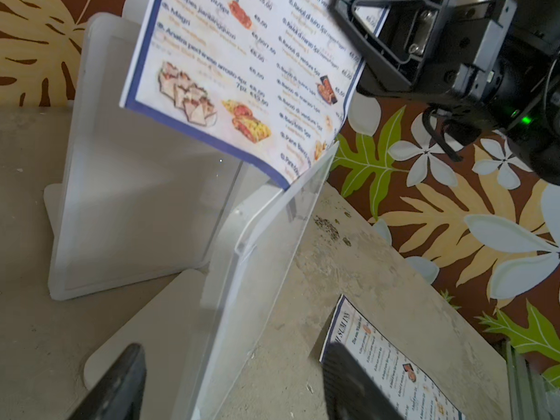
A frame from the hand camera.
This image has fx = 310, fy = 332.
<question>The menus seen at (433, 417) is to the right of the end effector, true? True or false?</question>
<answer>True.</answer>
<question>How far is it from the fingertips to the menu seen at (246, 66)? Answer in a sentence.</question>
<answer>The straight-line distance between the gripper tips and the menu seen at (246, 66) is 13.2 cm.</answer>
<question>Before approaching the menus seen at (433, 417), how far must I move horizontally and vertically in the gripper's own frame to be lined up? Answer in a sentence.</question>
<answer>It's 24.3 cm right and 32.9 cm down in the gripper's frame.</answer>
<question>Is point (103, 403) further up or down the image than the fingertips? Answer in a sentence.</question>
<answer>Point (103, 403) is further down in the image.</answer>
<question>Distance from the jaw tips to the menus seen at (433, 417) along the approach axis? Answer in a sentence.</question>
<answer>Ignoring sideways offset, the menus seen at (433, 417) is ahead of the fingertips along the tool axis by 16.0 cm.</answer>
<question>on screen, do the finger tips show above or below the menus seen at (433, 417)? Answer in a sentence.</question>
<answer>In the shot, the finger tips are above the menus seen at (433, 417).</answer>
